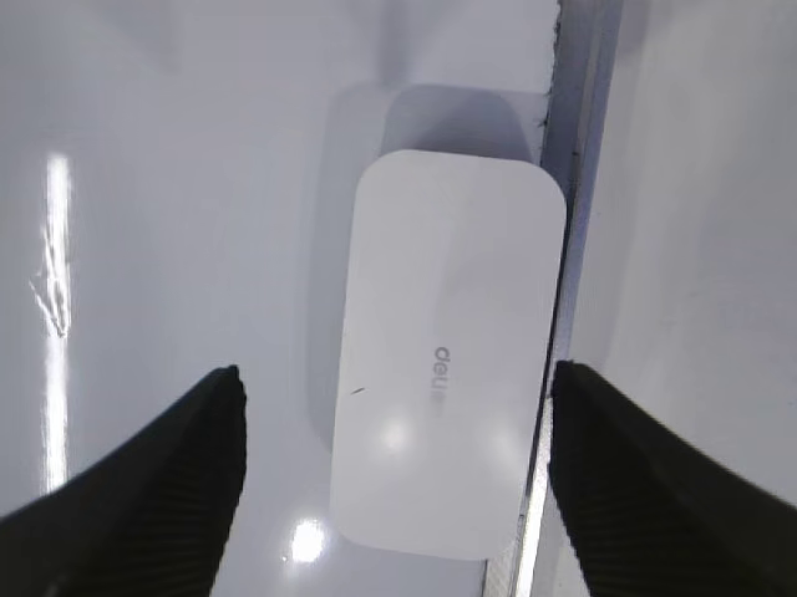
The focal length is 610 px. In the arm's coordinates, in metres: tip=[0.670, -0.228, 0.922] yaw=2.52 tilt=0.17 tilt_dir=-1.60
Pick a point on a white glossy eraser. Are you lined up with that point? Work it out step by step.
White glossy eraser: pixel (455, 251)
Where the gripper would land: (413, 292)
Gap right in the picture ≈ 0.013 m
Gap up in the picture ≈ 0.013 m
Picture right, in the arm's axes = (cos(yaw), sin(yaw)) = (cos(2.52), sin(2.52)) = (-0.813, 0.582)
Picture up, in the arm's axes = (-sin(yaw), cos(yaw)) = (-0.582, -0.813)
Move = gap right × picture right + gap up × picture up = 0.013 × (-0.813, 0.582) + 0.013 × (-0.582, -0.813) = (-0.018, -0.003) m
Target = tip + move = (0.670, -0.228) + (-0.018, -0.003) = (0.652, -0.231) m
Distance to move = √((-0.018)² + (-0.003)²) = 0.018 m
Lined up (within 0.02 m)? 0.018 < 0.02, so yes
